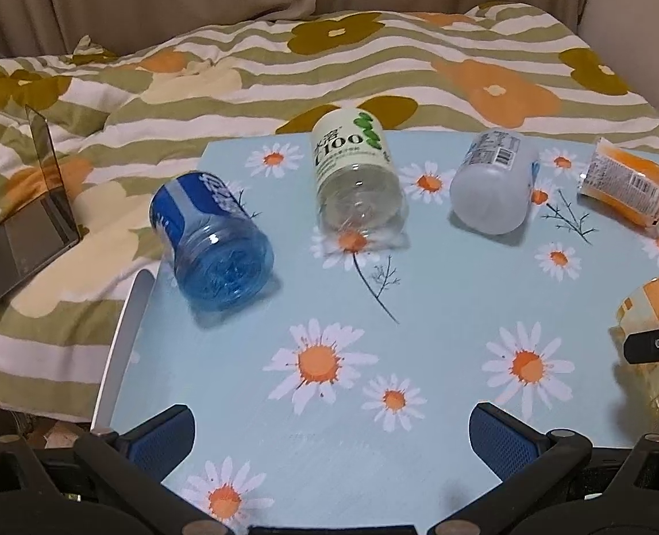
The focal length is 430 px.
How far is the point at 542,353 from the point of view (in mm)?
243

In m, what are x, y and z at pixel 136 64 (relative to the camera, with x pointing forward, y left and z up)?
(0.950, 0.499, 0.542)

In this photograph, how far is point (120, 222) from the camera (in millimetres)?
614

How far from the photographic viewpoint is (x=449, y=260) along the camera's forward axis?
0.30 m

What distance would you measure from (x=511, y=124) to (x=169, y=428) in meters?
0.81

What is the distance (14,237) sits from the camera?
630 millimetres

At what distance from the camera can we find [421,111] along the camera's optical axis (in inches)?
27.27

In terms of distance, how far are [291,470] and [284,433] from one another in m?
0.02

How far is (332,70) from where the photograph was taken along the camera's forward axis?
2.902 ft

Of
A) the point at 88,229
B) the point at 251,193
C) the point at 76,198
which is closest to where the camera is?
the point at 251,193

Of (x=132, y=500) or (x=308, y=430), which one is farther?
(x=308, y=430)

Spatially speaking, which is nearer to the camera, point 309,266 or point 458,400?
point 458,400

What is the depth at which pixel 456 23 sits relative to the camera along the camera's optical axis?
1108 millimetres

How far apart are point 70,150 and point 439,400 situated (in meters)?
0.93

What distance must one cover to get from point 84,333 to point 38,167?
0.47 meters

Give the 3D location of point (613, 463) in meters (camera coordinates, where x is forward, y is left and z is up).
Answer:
(0.077, -0.068, -0.045)

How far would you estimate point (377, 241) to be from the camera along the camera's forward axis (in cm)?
31.1

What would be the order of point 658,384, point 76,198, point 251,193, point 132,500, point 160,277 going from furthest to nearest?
point 76,198, point 251,193, point 160,277, point 658,384, point 132,500

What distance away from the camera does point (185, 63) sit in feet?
3.12

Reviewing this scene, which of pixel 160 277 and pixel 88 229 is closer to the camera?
pixel 160 277

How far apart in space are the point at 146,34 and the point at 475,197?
1.45 m

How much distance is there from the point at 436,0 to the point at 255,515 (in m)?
1.57

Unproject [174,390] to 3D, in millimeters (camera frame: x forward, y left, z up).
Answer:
(240, 94, -73)
